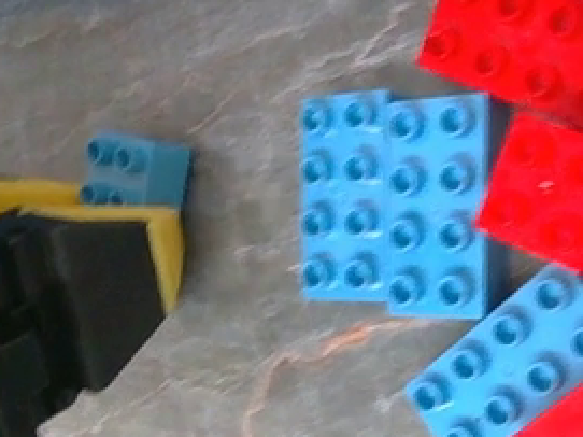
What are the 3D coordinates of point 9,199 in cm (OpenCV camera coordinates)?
(-9.6, -0.6, 30.4)

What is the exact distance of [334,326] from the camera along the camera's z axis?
286 mm

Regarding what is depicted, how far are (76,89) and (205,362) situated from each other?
0.423ft

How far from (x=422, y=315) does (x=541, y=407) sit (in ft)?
0.184

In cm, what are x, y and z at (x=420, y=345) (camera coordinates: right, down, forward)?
(4.2, 4.1, 26.6)

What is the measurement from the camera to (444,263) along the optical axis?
9.48 inches

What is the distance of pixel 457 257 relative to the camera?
239 mm

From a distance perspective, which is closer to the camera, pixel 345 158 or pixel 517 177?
pixel 517 177

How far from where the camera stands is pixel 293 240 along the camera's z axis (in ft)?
0.977

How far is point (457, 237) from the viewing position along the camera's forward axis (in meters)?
0.239

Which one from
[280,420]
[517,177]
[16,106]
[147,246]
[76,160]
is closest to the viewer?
[517,177]

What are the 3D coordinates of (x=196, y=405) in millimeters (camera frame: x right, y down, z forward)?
(-36, 72, 322)

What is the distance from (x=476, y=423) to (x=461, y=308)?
0.108ft

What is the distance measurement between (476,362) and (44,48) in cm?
24.3

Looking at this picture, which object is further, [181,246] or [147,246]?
[181,246]

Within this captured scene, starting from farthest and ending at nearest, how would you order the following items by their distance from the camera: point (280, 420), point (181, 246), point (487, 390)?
point (181, 246), point (280, 420), point (487, 390)

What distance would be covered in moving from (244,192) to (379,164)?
0.233 feet

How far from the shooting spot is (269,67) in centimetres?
30.6

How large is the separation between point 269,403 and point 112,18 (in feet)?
0.545

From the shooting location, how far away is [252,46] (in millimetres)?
311

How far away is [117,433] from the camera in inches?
13.71

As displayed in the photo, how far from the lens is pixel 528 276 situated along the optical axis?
24.5 centimetres
